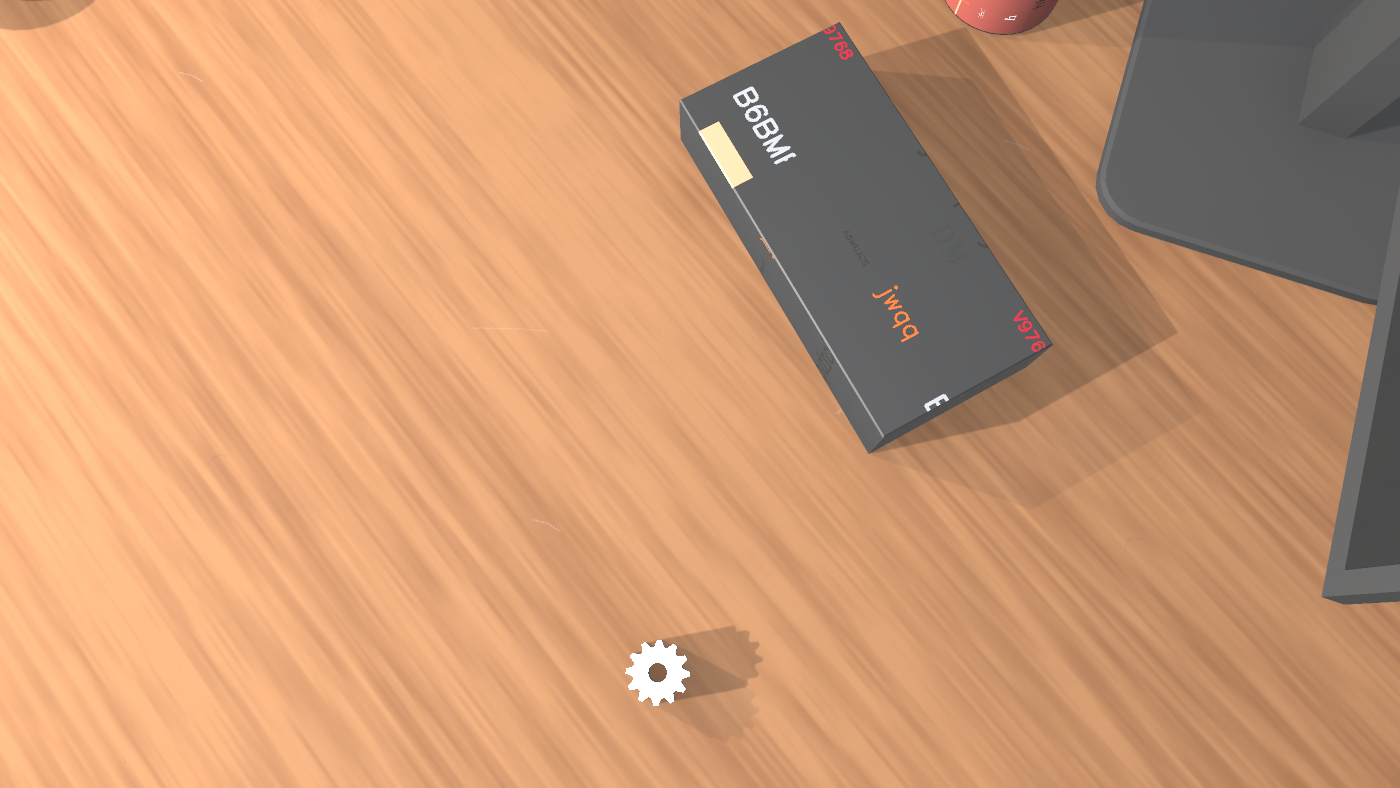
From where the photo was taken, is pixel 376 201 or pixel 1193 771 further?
pixel 376 201

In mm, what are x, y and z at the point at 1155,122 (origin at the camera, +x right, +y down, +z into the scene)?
(238, -142, 514)

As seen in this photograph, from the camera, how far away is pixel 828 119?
48.1cm

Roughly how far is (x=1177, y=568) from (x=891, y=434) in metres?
0.156

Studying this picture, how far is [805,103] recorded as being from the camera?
0.483 m

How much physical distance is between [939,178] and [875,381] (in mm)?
107

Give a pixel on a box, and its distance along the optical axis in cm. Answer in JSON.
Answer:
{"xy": [858, 236], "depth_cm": 46.6}

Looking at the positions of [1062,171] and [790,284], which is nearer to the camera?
[790,284]

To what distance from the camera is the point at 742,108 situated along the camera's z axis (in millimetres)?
482

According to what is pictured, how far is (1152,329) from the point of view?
1.631ft

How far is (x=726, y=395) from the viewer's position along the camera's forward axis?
48.8cm

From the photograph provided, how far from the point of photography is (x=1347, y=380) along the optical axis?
1.610 ft

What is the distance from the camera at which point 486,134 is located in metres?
0.523

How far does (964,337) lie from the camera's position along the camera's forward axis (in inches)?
17.86

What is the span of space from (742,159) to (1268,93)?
28.6cm

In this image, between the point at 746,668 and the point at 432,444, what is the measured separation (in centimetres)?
18.6

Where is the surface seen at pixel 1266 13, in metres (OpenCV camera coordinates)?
(0.306, -0.205, 0.530)
